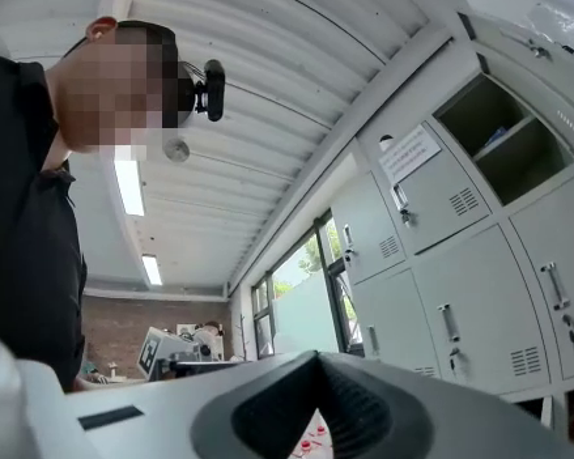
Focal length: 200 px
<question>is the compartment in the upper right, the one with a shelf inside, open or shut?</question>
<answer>it's open, so you can see the shelf inside.</answer>
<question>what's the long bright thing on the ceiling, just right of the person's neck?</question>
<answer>it's a long ceiling light that's switched on.</answer>
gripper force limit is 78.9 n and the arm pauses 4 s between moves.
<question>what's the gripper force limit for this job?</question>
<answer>78.9 n</answer>
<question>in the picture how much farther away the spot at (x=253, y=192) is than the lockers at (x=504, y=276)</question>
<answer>2.12 m</answer>
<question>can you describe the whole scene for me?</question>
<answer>it's a low view looking up inside a room with a white ridged ceiling and long lights. a person in dark clothes with a blurred face stands on the left, and grey metal cabinets with handles line the right side. there are windows and a brick wall further back, and dark gripper parts show at the bottom.</answer>
